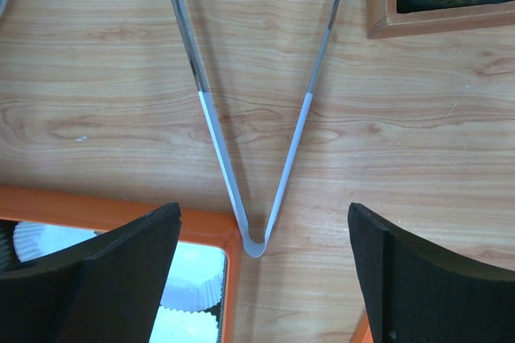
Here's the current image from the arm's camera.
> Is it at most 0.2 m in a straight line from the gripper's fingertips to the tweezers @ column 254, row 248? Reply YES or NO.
YES
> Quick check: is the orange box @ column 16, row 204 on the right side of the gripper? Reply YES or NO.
NO
